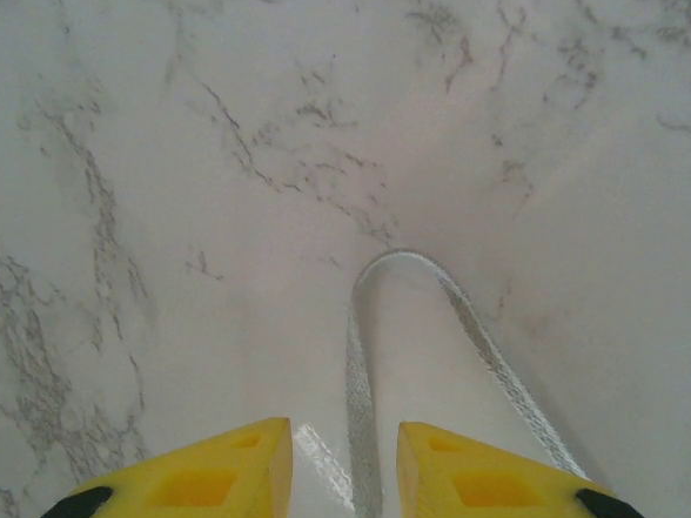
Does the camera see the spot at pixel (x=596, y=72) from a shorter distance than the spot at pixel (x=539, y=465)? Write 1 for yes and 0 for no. 0
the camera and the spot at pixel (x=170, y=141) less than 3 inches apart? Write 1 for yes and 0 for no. 0
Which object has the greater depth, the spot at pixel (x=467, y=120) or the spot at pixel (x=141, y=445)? The spot at pixel (x=141, y=445)
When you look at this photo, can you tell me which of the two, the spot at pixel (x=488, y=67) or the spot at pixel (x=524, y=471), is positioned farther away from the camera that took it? The spot at pixel (x=488, y=67)
